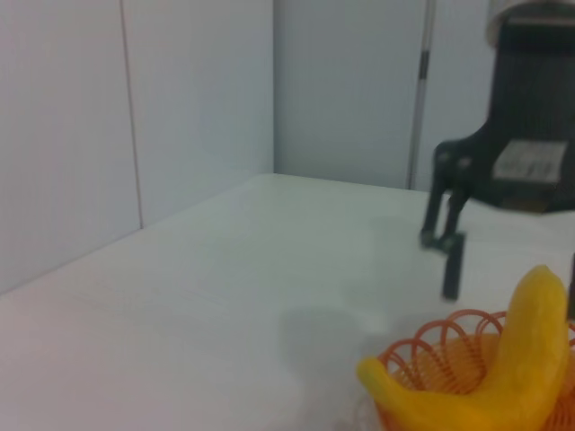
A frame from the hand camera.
greater camera distance (pixel [449, 128], pixel [315, 295]):
Pixel [449, 128].
pixel [66, 232] range from camera:
22.3 inches.
farther item, pixel [162, 173] vs pixel [225, 189]:
Pixel [225, 189].
dist pixel [66, 232] to pixel [225, 189]:
12.6 inches.
farther object (pixel [465, 251] | pixel [313, 177]):
Pixel [313, 177].
range pixel [465, 251] to pixel [162, 173]:
15.0 inches.
